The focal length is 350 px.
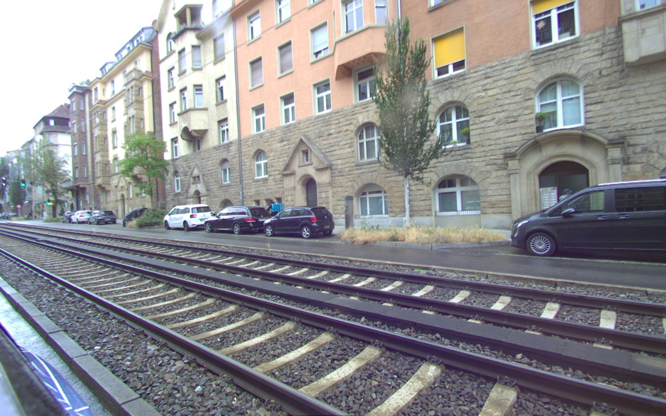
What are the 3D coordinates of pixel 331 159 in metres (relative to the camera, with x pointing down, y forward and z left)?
(-2.68, 20.32, -0.22)

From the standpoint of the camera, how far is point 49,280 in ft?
25.7

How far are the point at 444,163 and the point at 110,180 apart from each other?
44410mm

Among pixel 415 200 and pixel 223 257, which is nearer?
pixel 223 257

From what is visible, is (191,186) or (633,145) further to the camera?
(191,186)

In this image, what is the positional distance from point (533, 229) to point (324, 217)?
27.8ft

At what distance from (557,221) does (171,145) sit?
109 ft

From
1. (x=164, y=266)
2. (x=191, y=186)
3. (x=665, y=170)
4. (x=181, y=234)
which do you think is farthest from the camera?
(x=191, y=186)

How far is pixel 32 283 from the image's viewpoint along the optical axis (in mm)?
7415

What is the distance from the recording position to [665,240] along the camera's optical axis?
7811mm

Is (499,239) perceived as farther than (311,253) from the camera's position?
Yes

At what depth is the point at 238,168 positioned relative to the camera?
2648 centimetres

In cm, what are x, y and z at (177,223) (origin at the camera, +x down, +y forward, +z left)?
(106, 2295, 1000)

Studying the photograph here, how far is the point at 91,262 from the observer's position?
10590mm

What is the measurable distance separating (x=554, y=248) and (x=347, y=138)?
40.7 feet

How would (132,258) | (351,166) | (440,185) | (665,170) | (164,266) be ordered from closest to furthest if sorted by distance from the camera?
1. (164,266)
2. (132,258)
3. (665,170)
4. (440,185)
5. (351,166)

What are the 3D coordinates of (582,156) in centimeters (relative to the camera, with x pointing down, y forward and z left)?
(-178, 1266, -933)

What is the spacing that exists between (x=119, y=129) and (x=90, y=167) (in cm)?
1241

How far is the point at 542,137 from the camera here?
13141mm

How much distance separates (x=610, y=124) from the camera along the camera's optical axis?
12.0 meters

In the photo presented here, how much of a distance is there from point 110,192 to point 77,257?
3911 centimetres

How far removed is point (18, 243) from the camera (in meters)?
18.6

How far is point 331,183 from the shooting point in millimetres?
20305
